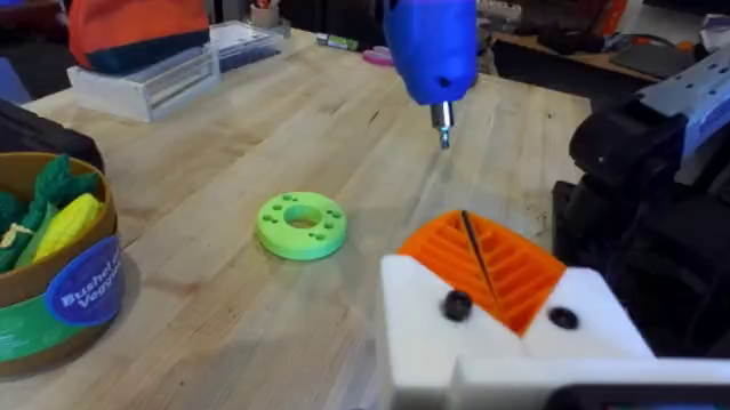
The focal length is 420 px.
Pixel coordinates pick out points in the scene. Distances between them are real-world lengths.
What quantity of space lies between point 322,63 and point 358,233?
1.663 feet

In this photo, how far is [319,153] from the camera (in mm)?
550

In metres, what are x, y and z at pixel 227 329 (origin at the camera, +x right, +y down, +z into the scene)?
(-0.107, 0.097, 0.322)

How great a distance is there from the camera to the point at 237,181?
478mm

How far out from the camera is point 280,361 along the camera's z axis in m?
0.30

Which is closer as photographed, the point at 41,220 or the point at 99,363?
the point at 41,220

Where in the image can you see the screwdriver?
(433,47)

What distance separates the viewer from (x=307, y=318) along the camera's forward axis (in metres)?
0.34

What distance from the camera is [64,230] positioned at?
0.25 meters

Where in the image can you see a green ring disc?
(299, 223)

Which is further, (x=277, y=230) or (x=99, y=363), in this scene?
(x=277, y=230)

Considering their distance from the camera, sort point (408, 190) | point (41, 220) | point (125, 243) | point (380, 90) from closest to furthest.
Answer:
point (41, 220) < point (125, 243) < point (408, 190) < point (380, 90)

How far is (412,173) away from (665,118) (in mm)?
268

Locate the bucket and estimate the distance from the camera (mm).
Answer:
[80, 290], 262 mm

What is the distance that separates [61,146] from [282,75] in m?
0.43

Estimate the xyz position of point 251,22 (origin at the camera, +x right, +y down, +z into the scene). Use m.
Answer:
(-0.238, -0.384, 0.878)

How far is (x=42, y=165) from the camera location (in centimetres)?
31.0

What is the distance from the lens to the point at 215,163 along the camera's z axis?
1.642 feet

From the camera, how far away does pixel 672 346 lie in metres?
0.37

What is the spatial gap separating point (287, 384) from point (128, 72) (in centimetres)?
47.2
